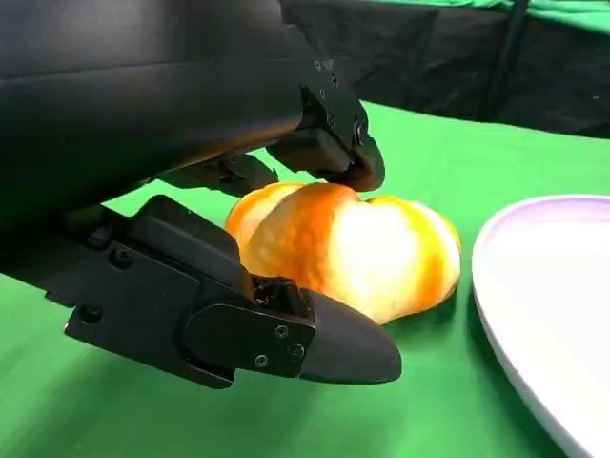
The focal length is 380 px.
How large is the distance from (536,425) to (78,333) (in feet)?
0.451

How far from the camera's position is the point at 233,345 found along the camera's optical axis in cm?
8.2

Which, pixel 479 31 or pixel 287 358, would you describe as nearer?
pixel 287 358

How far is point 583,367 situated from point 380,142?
237 mm

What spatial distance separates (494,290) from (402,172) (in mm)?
139

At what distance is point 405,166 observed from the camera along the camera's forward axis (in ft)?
0.960

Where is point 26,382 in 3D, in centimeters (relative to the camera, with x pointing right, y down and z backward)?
(-9.9, 5.3, -13.0)

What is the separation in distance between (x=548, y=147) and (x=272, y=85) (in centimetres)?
35.2

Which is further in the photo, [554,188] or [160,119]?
[554,188]

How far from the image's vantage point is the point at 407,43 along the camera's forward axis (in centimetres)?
69.7

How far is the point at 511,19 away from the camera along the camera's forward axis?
1.952 feet

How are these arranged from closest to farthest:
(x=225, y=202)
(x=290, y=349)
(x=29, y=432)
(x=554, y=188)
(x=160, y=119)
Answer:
(x=160, y=119) → (x=290, y=349) → (x=29, y=432) → (x=225, y=202) → (x=554, y=188)

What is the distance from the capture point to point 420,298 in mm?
136

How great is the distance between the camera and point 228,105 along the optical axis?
0.236ft

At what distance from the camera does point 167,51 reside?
0.205 feet

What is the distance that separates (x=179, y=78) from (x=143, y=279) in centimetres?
4.0

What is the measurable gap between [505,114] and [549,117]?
7.2 cm

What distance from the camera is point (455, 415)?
4.91 inches

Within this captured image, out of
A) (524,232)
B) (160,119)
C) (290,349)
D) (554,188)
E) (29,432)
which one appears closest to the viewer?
(160,119)

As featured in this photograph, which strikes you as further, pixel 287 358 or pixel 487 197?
pixel 487 197

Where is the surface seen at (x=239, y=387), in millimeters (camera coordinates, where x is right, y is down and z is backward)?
(-25, 55, -131)

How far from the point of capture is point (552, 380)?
0.132 metres

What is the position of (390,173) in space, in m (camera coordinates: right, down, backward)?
(0.060, -0.043, -0.281)
